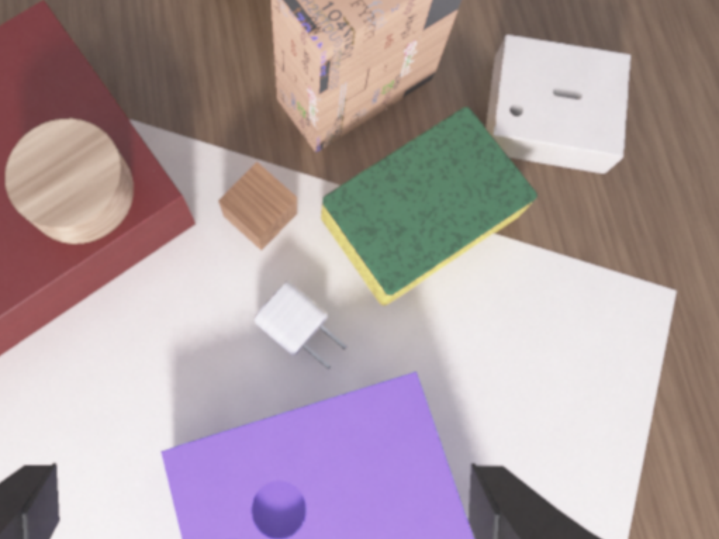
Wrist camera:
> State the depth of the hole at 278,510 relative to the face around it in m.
approximately 0.01 m
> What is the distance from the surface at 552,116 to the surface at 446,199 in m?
approximately 0.08 m
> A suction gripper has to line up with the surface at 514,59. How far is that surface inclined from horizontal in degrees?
approximately 0°
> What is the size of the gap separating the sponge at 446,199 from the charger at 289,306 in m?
approximately 0.03 m
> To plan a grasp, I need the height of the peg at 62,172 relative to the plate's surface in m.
approximately 0.03 m
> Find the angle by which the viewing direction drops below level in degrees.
approximately 77°
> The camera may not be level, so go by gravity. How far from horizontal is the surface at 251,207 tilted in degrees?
approximately 0°
